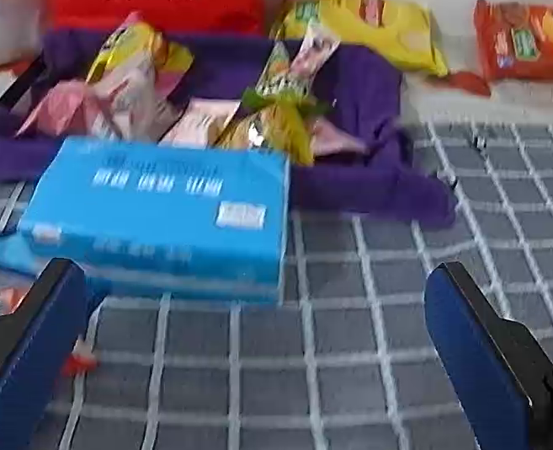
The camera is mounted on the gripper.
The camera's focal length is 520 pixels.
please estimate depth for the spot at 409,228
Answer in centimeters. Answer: Maybe 36.4 centimeters.
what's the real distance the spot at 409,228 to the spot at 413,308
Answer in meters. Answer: The distance is about 0.071 meters.
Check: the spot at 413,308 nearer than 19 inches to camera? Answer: yes
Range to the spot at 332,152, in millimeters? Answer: 378 millimeters or so.
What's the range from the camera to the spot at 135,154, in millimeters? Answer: It's about 314 millimeters away.
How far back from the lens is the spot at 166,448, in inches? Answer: I'd say 9.5 inches.
